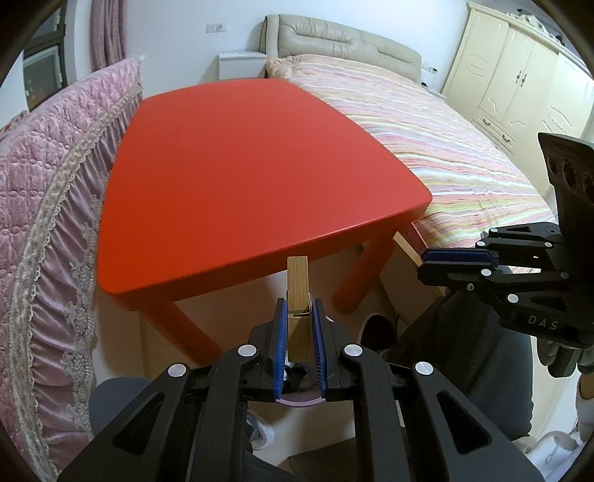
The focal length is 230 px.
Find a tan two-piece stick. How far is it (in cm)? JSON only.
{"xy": [297, 278], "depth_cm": 12.9}
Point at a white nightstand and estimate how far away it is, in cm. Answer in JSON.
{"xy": [234, 64], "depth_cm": 117.9}
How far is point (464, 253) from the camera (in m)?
0.127
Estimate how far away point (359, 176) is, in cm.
33.9
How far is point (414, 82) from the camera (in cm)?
152.4
